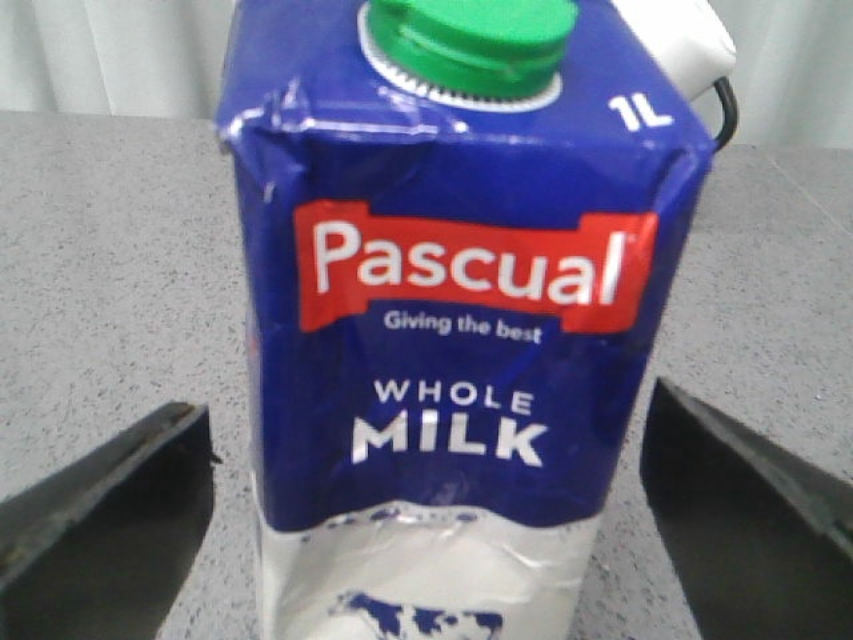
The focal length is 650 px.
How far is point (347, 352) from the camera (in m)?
0.106
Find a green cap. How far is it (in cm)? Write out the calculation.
Position in the image: (467, 40)
Endpoints: (381, 50), (564, 50)
Size in pixels = 564 − 381 = 183 px
Physical size ≈ 2.6 cm
Distance from the camera = focal length × physical size ÷ size in pixels = 650 × 2.6 ÷ 183 = 9.2 cm
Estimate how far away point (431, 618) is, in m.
0.143
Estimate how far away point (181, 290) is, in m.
0.375
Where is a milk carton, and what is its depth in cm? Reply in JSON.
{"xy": [460, 347], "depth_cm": 10.7}
